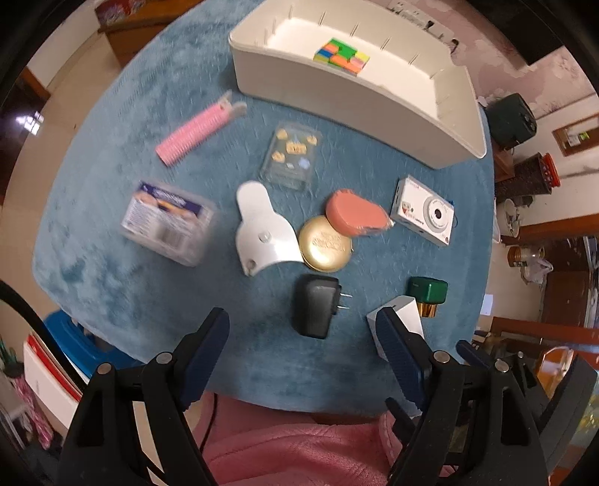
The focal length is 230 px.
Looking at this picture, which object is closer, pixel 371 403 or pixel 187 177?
pixel 187 177

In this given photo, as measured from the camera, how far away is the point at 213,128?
199 millimetres

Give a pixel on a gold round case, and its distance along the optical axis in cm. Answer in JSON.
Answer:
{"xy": [324, 243], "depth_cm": 21.3}

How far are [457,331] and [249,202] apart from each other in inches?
12.89

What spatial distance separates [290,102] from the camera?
0.724 feet

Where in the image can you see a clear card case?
[290, 157]

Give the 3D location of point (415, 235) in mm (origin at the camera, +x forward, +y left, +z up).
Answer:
(256, -140, 18)

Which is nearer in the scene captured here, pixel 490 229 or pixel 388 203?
pixel 388 203

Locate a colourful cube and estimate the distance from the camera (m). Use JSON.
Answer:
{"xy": [343, 56], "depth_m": 0.192}

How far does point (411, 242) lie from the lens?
254 millimetres

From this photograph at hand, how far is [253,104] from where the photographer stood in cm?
22.2

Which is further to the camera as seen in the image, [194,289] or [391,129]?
[391,129]

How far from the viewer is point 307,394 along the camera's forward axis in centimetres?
21.6

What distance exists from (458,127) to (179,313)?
16.57 inches

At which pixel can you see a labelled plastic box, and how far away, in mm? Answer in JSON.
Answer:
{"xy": [168, 222], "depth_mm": 168}

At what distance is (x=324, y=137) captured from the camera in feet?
0.779

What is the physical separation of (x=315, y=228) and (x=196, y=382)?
168mm

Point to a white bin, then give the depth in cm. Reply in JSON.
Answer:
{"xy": [337, 89], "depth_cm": 18.1}

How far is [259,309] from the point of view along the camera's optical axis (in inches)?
8.35

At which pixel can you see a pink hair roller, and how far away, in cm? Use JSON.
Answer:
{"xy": [192, 133], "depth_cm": 18.8}

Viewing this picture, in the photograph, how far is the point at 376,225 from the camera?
0.220 meters

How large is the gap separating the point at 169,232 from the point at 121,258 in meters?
0.078

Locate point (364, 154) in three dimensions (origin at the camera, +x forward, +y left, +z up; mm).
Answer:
(247, -76, 113)
